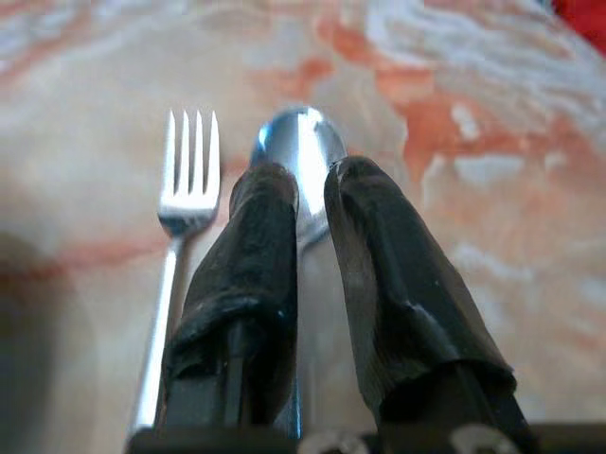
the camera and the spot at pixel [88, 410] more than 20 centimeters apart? no
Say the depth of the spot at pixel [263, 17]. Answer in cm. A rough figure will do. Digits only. 24
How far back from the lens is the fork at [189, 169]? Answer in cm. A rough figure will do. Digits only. 15
